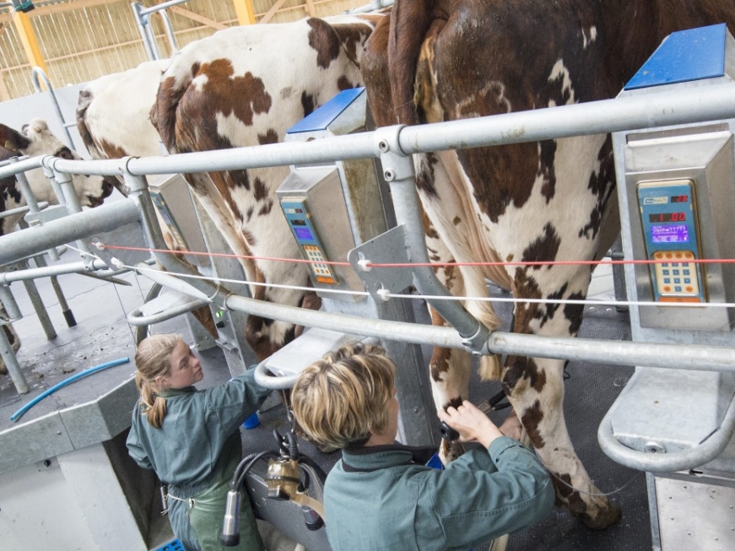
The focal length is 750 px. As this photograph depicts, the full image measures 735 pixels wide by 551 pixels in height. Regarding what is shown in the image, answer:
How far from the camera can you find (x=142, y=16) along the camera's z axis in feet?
18.4

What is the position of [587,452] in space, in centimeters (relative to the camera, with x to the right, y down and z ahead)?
(84, 69, 287)

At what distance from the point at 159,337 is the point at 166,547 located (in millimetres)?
1789

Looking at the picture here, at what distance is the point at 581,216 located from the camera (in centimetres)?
241

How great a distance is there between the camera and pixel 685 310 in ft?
6.10

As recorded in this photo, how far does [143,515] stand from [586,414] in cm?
257

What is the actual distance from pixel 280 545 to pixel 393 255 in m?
2.10

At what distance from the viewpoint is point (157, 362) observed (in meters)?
2.71

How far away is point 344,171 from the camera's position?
2.48 metres

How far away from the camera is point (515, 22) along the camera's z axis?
2165 millimetres

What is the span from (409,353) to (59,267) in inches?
61.0

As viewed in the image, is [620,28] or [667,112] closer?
[667,112]

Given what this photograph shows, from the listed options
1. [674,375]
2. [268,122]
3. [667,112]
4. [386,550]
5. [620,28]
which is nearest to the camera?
[667,112]

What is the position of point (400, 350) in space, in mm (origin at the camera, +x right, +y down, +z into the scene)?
(116, 284, 2745)

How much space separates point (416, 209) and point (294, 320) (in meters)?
0.62

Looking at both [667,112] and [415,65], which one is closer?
[667,112]

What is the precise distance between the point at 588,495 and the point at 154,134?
3426 mm

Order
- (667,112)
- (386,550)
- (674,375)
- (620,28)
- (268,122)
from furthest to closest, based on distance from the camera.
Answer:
1. (268,122)
2. (620,28)
3. (674,375)
4. (386,550)
5. (667,112)

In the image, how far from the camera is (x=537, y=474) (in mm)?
1781

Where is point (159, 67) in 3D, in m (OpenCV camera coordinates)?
(-1.27, -1.23, 4.65)

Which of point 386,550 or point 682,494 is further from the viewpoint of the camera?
point 682,494

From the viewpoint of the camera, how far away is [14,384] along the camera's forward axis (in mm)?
4587

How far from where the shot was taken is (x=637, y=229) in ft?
5.90
